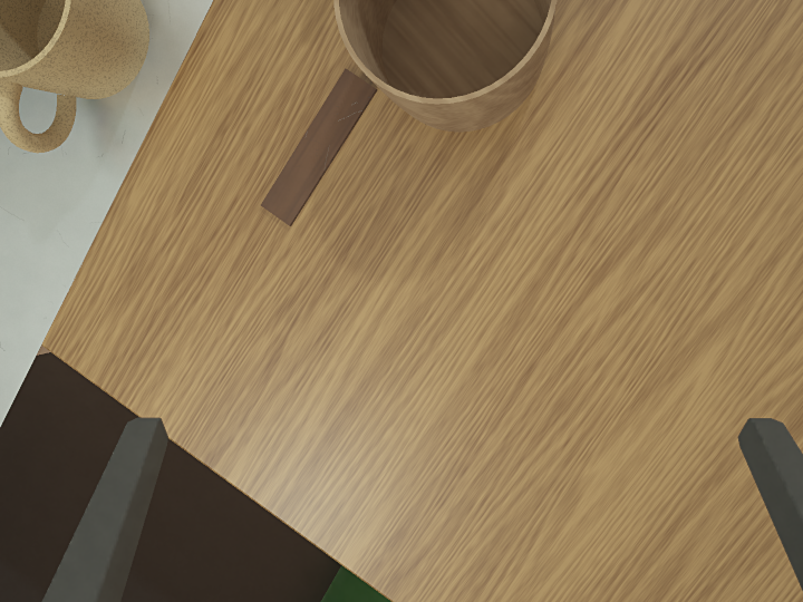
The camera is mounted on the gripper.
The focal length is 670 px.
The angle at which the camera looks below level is 78°.
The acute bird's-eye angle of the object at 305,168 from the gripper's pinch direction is 56°.
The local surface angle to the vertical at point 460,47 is 90°.
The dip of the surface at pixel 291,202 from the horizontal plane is 0°.
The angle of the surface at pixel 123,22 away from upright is 5°.
